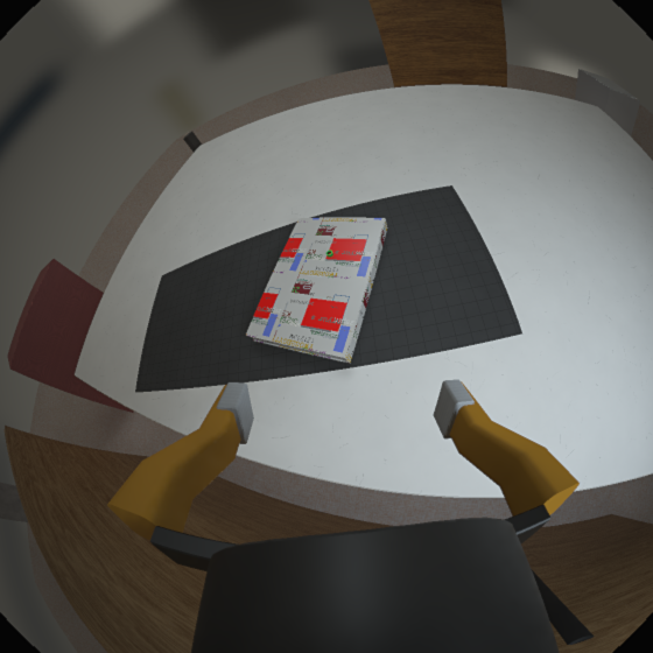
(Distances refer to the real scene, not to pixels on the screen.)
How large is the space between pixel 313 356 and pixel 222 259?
306mm

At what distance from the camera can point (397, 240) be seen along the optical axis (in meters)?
0.391

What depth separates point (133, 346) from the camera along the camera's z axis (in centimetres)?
51.1

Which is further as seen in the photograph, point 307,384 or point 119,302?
point 119,302

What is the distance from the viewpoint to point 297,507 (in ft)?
2.585

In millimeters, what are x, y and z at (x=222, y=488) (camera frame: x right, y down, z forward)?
(-379, 587, 808)

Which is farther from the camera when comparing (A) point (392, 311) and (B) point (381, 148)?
(B) point (381, 148)

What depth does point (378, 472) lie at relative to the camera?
0.269m

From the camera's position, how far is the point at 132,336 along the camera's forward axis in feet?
1.735

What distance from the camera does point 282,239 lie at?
0.474 m

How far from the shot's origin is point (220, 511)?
58.5 centimetres

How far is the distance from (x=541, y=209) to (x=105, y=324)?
108.2 cm

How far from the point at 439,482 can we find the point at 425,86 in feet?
3.671

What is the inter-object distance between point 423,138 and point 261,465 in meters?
1.165

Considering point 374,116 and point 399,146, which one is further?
point 374,116

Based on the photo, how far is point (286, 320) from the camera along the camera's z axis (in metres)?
0.368

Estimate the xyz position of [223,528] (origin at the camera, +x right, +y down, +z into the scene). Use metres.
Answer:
(-0.243, 0.477, 0.479)

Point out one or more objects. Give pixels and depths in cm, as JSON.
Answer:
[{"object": "book", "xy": [321, 287], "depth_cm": 37.2}]
